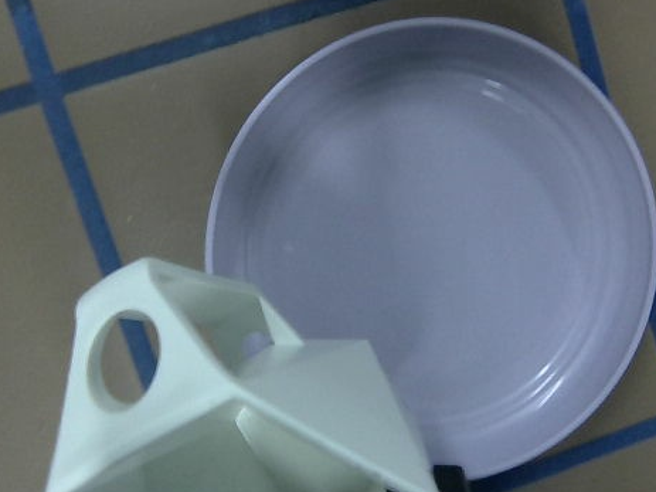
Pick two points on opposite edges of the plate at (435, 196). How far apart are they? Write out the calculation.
True span ≈ 20.2 cm
Edge pixels: (285, 77), (624, 367)
Span in pixels = √((624 − 285)² + (367 − 77)²) = 446 px
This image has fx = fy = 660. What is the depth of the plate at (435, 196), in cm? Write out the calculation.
Depth = focal length × true span / span in pixels = 660 × 20.2 / 446 = 29.9 cm
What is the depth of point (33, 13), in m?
0.285
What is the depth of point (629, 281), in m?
0.316
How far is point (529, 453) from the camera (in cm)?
30.4
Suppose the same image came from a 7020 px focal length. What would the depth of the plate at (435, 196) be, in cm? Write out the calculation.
Depth = focal length × true span / span in pixels = 7020 × 20.2 / 446 = 317.9 cm
